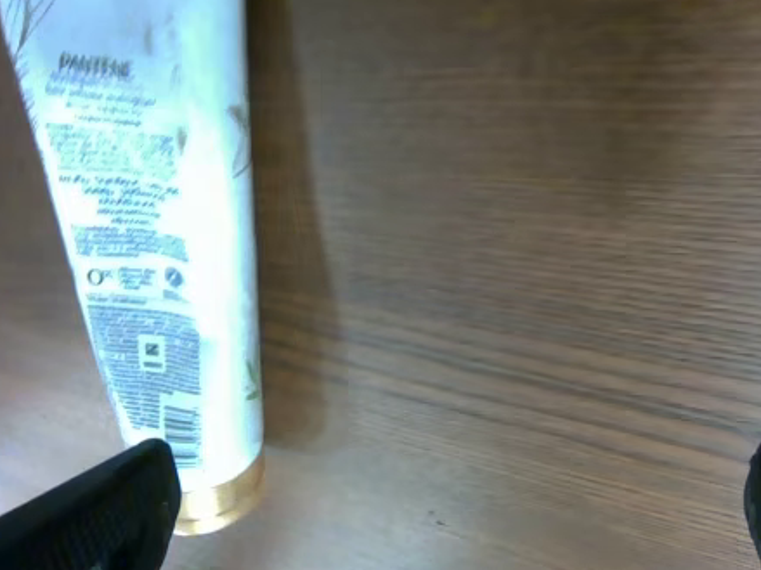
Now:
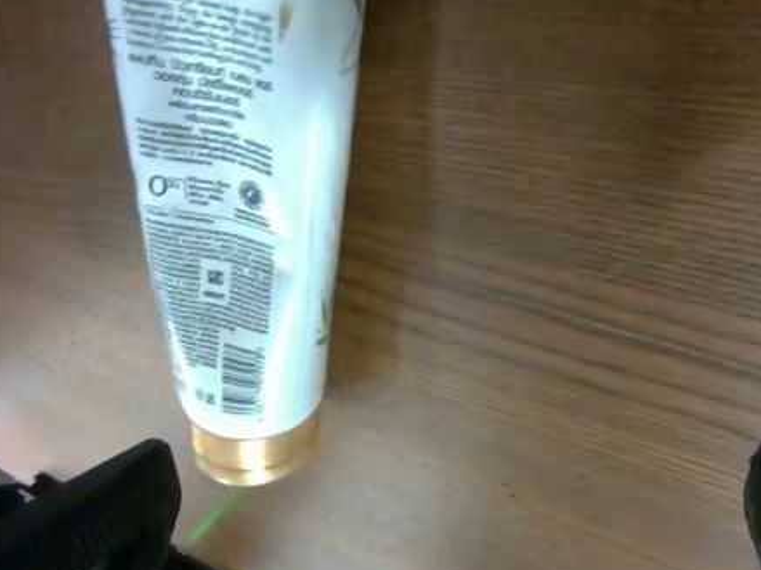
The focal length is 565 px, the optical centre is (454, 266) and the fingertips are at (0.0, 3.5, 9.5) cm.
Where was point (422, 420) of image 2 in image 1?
[356, 461]
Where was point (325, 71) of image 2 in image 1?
[220, 176]
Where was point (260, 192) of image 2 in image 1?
[181, 275]
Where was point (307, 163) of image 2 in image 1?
[218, 249]
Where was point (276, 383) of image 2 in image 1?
[213, 438]
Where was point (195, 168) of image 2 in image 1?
[124, 260]
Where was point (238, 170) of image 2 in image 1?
[161, 259]
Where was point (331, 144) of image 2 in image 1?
[236, 232]
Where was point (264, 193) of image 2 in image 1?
[184, 276]
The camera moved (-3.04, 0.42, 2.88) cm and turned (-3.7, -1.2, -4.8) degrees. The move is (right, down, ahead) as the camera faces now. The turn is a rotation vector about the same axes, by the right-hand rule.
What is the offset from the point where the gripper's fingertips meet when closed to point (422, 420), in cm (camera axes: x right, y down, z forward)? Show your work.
In image 1: (356, 461)
Lens distortion: small
With the camera's turn undone = (356, 461) rotated by (3.7, 1.2, 4.8) degrees = (356, 412)
Shift in x = 356 - 422 = -66 px
Pixels from centre = 356 - 454 = -98 px
Depth = (focal length · move right - pixels from centre · move ahead) / shift = (565 · (-3.04) - (-98) · 2.88) / (-66) = (-1717.6 - (-282.24)) / (-66) = -1435.36 / (-66) = 21.7 cm
Right of the camera = (x - centre x) · depth / focal length = (422 - 454) · 21.7 / 565 = -1.2 cm
Down from the camera = (y - centre y) · depth / focal length = (420 - 266) · 21.7 / 565 = 5.9 cm
Offset = (right, down, depth) - fingertips = (-1.2, 5.9, 21.7) - (0.0, 3.5, 9.5) = (-1.2, 2.4, 12.2) cm
Between the fingers? no
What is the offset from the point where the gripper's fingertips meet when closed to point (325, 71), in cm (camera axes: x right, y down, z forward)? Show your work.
In image 1: (220, 176)
Lens distortion: small
With the camera's turn undone = (220, 176) rotated by (3.7, 1.2, 4.8) degrees = (241, 120)
Shift in x = 241 - 325 = -84 px
Pixels from centre = 241 - 454 = -213 px
Depth = (focal length · move right - pixels from centre · move ahead) / shift = (565 · (-3.04) - (-213) · 2.88) / (-84) = (-1717.6 - (-613.44)) / (-84) = -1104.16 / (-84) = 13.1 cm
Right of the camera = (x - centre x) · depth / focal length = (325 - 454) · 13.1 / 565 = -3.0 cm
Down from the camera = (y - centre y) · depth / focal length = (71 - 266) · 13.1 / 565 = -4.5 cm
Offset = (right, down, depth) - fingertips = (-3.0, -4.5, 13.1) - (0.0, 3.5, 9.5) = (-3.0, -8.0, 3.6) cm
Between the fingers? no
